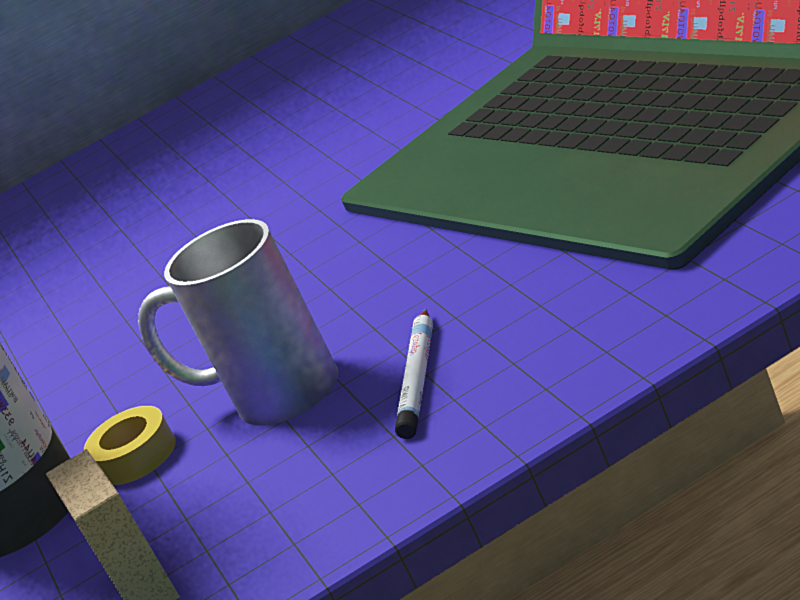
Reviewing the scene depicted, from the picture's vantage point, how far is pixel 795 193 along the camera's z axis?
40.02 inches

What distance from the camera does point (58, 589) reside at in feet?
3.173

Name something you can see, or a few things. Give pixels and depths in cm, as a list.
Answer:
- marker [414,377]: 98.7 cm
- box [110,530]: 88.4 cm

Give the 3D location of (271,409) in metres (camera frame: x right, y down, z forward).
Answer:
(-0.076, 0.065, 1.022)

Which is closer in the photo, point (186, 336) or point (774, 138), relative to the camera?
point (774, 138)

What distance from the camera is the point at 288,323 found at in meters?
1.006

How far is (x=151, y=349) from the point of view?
1.043m

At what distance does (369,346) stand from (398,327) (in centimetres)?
2.2

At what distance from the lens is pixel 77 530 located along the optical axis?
1013 mm

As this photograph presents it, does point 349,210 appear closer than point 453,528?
No

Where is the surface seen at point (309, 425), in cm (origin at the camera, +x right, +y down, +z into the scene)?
(-5.3, 7.3, 101.0)

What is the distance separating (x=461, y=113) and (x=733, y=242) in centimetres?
33.1

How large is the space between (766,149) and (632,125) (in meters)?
0.121

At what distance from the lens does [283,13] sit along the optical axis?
5.280 ft

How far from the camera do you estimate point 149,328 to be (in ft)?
3.399

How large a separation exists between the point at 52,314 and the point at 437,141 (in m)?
0.315

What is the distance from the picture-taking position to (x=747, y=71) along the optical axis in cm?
114.6

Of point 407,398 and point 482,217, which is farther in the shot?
point 482,217
